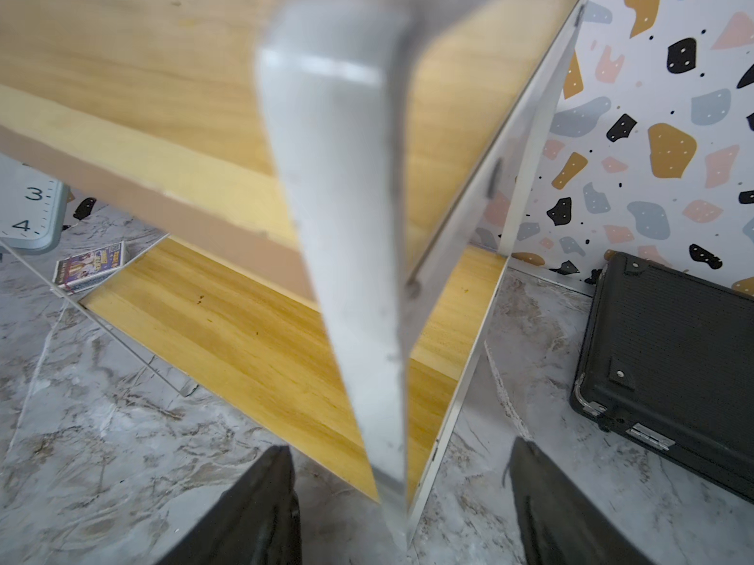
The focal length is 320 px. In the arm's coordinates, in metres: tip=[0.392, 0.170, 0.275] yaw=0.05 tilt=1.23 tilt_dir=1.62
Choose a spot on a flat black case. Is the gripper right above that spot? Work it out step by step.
Flat black case: pixel (721, 363)
Going straight down, the gripper lands at: (405, 559)
Offset right in the picture: about 0.318 m
Offset up in the picture: about 0.138 m
Picture right, in the arm's axes = (cos(yaw), sin(yaw)) = (cos(0.05), sin(0.05)) = (0.999, 0.050)
Picture up, in the arm's axes = (-sin(yaw), cos(yaw)) = (-0.050, 0.999)
Move = offset right * picture right + offset up * picture up = 0.318 * (0.999, 0.050) + 0.138 * (-0.050, 0.999) = (0.311, 0.154) m
Target = tip + move = (0.392, 0.170) + (0.311, 0.154) = (0.703, 0.324) m
Length of the move = sqrt(0.311^2 + 0.154^2) = 0.347 m
Lined up (within 0.02 m)? 0.347 >= 0.02, so no
